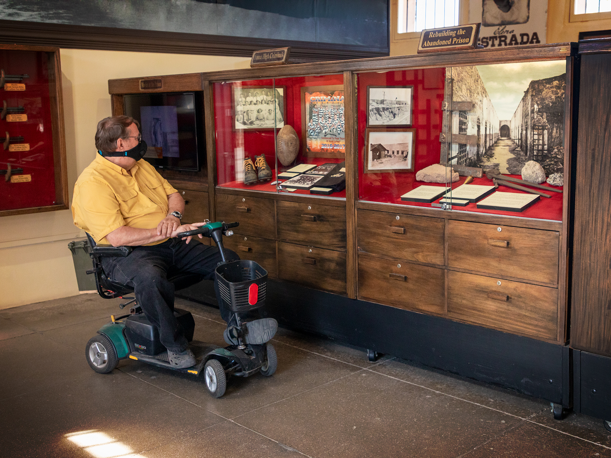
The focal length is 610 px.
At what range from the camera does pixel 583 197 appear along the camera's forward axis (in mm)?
2670

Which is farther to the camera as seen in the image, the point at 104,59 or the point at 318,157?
the point at 104,59

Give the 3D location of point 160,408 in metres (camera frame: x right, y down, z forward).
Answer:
(-0.73, 0.90, 3.03)

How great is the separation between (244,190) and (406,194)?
132cm

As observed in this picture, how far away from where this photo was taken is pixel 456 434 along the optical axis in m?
2.71

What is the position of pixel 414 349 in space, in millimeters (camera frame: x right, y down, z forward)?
(612, 675, 3402)

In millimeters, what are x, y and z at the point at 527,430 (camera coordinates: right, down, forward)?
(996, 907, 2737)

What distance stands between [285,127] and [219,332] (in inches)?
58.1

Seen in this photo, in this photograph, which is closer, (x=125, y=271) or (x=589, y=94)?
(x=589, y=94)

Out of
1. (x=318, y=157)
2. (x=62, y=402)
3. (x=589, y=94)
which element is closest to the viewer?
(x=589, y=94)

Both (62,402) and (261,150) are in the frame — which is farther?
(261,150)

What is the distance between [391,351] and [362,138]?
125 centimetres

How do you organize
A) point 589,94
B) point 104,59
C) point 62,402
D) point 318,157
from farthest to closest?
point 104,59 > point 318,157 > point 62,402 > point 589,94

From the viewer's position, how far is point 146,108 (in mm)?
4946

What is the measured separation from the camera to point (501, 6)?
6410mm

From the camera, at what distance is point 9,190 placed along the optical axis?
4627 millimetres

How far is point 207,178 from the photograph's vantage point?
456 centimetres

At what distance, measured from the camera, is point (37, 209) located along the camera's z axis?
4.64 metres

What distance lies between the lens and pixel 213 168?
14.6 ft

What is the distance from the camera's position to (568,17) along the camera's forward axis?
5.93 meters

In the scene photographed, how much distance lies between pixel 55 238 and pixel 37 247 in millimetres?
158

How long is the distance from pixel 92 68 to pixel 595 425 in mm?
4495

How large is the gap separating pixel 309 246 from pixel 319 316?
1.48 feet
